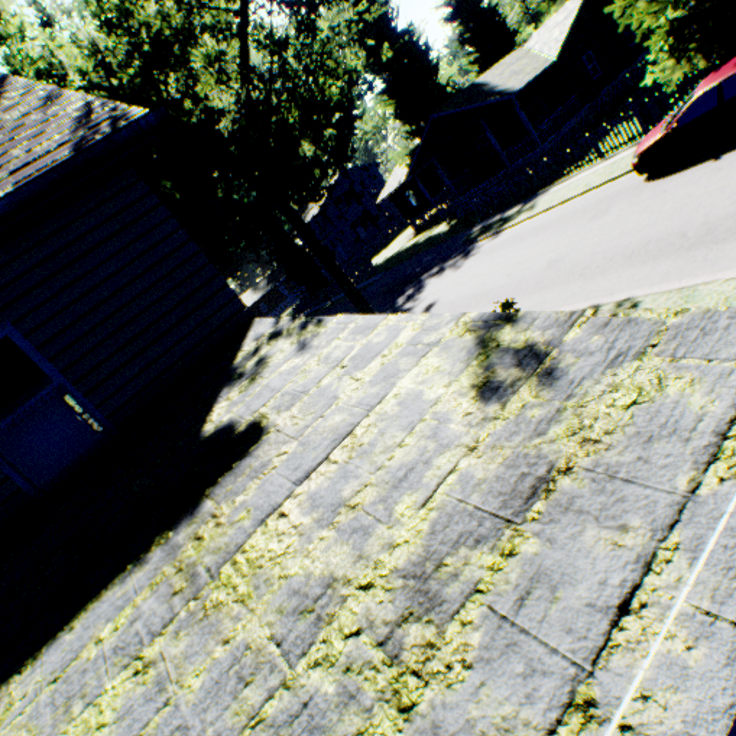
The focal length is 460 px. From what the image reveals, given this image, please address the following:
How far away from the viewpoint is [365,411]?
261 centimetres

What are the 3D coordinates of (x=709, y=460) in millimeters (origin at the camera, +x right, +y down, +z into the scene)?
(985, 275, 1413)

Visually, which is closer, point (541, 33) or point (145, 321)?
point (145, 321)

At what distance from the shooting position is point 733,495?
51.2 inches

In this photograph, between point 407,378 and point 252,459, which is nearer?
point 407,378

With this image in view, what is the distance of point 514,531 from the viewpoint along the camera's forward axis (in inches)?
60.3

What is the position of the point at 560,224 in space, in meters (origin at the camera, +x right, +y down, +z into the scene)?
(6.78, -5.06, 17.32)

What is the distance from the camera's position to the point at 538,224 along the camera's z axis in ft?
63.2

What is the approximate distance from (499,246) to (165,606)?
2042cm

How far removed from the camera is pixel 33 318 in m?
4.63

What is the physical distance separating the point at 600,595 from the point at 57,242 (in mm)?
5656

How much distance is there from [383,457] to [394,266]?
116 ft

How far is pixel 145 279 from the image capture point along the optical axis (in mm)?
5182

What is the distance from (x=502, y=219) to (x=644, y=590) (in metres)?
25.0

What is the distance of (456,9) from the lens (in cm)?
4366

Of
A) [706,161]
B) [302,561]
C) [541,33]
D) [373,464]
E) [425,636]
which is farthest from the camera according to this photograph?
[541,33]

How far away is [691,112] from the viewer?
13.6 metres

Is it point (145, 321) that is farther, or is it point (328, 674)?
point (145, 321)

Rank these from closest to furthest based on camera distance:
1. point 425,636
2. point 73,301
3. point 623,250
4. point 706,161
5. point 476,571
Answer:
1. point 425,636
2. point 476,571
3. point 73,301
4. point 623,250
5. point 706,161

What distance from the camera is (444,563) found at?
5.12 ft

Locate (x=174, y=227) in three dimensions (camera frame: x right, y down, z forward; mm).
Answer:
(-2306, -1642, 5378)

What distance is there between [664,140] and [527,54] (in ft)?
77.5

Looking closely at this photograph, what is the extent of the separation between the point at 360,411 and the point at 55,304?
13.2 feet
